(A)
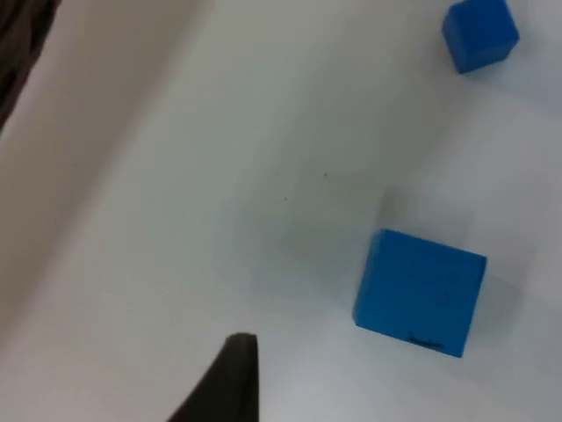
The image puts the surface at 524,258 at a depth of thirty centimetres.
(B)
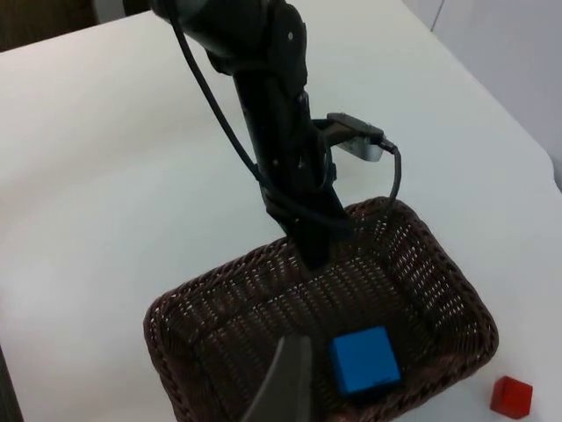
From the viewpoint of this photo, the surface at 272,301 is fifty-seven centimetres away.
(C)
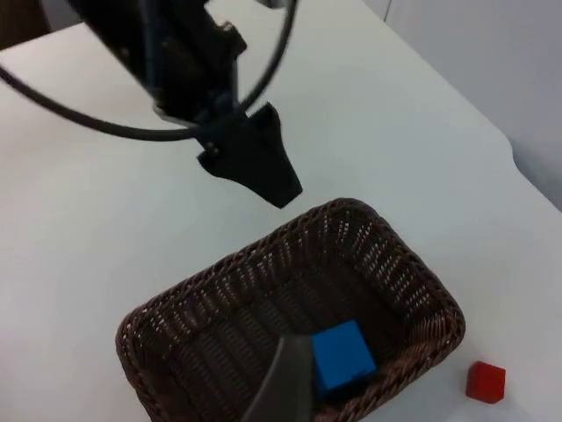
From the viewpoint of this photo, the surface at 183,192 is sixty-four centimetres away.
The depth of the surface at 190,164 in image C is sixty-six centimetres.
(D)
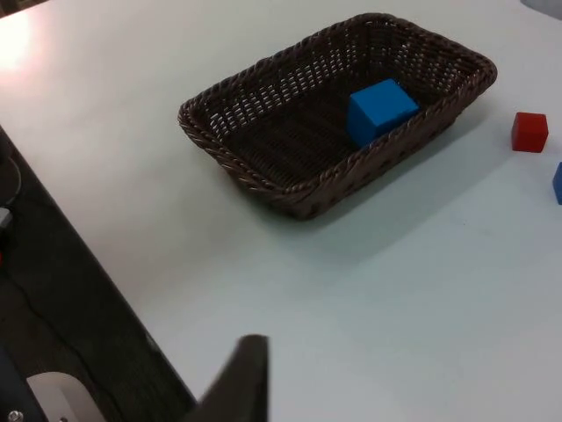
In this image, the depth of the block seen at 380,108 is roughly fifty-two centimetres.
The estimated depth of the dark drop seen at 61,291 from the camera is one hundred forty-five centimetres.
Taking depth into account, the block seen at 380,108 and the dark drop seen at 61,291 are one hundred nineteen centimetres apart.
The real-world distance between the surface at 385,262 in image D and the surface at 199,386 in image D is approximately nineteen centimetres.
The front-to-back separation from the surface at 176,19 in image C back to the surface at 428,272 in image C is twenty-four centimetres.
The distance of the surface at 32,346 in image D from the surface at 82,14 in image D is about eighty-eight centimetres.
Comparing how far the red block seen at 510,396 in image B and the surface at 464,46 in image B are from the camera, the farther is the surface at 464,46 in image B.
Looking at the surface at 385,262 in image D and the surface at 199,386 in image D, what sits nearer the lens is the surface at 199,386 in image D.
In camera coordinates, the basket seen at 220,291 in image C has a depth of fifty-four centimetres.
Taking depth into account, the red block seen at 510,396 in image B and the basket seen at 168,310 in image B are thirty-four centimetres apart.
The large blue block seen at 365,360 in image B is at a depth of forty-nine centimetres.
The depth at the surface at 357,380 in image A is thirty centimetres.
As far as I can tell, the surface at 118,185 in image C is sixty-four centimetres from the camera.
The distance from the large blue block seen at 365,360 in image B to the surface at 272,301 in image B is thirteen centimetres.
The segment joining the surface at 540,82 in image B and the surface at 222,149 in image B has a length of forty-one centimetres.
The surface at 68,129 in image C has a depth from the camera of sixty-seven centimetres.
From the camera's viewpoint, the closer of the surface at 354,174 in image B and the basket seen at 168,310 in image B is the basket seen at 168,310 in image B.
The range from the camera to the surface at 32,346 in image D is one hundred thirty-four centimetres.
